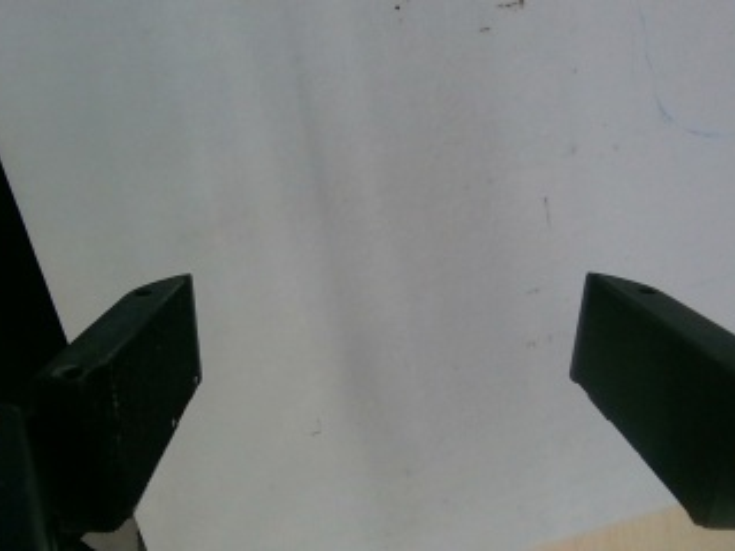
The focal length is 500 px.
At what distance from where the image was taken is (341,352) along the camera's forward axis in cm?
24.6

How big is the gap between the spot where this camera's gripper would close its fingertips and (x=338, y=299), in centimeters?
13.0

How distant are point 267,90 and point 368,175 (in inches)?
2.33

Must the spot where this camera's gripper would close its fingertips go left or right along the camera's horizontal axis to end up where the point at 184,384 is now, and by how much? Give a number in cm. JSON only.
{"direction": "left", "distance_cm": 3.7}

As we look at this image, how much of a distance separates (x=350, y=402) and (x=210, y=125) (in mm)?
148

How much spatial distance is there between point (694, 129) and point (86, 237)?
29.8 centimetres

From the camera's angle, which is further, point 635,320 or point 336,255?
point 336,255

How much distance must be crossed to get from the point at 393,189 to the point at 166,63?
11.5 centimetres

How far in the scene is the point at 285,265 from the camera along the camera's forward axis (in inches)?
9.23

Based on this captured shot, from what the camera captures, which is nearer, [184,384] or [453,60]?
[184,384]

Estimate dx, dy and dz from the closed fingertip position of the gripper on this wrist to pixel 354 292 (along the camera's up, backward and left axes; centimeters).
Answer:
(0.0, -12.9, 0.9)

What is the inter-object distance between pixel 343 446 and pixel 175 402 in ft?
0.59

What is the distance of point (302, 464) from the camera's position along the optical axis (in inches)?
9.93

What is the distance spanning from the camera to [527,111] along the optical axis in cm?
24.1

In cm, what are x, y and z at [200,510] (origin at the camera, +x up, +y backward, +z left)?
(-12.0, -24.8, 8.5)

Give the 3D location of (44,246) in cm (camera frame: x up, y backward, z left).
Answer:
(1.3, -21.6, 14.5)

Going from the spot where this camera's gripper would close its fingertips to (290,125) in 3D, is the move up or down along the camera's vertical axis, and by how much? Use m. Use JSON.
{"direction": "up", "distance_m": 0.077}

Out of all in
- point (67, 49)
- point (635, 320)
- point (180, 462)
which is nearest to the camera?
point (635, 320)

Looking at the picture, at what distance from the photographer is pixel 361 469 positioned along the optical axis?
0.26 metres

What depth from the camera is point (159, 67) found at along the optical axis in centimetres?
21.2

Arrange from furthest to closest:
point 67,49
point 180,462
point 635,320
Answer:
point 180,462 > point 67,49 > point 635,320

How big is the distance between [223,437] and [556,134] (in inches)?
8.67

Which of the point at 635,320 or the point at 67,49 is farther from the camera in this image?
the point at 67,49

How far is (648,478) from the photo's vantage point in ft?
0.94

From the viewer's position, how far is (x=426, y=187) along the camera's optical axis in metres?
0.24

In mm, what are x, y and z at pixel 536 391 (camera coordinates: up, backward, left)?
(-61, -266, -88)

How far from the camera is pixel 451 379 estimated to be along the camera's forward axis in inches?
10.12
